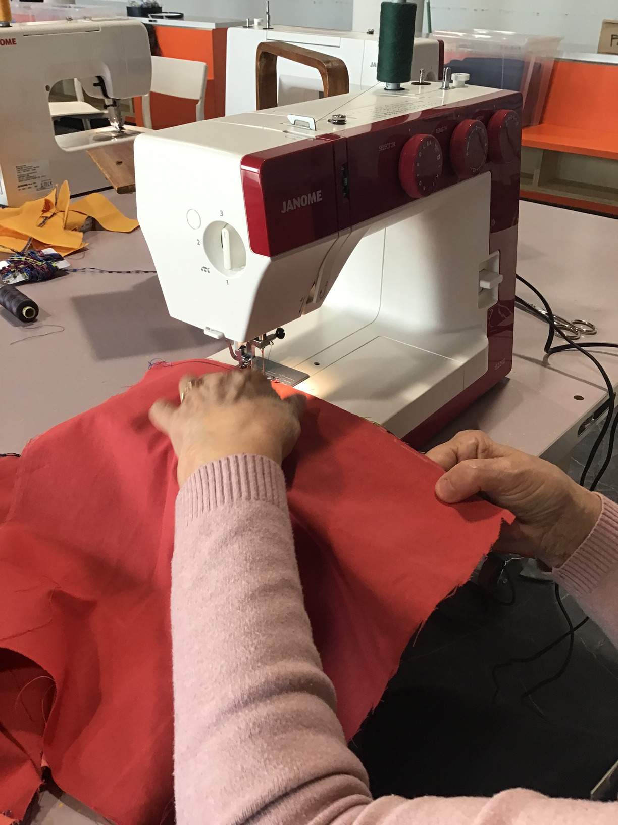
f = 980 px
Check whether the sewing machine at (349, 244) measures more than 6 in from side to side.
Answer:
yep
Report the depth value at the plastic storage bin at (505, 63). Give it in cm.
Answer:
225.8 cm
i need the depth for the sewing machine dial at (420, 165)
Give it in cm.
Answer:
87.5 cm
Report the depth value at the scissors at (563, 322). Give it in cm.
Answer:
118.7 cm
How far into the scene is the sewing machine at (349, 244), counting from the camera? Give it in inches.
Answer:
35.0 in
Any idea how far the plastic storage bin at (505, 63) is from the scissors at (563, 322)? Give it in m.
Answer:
1.283 m
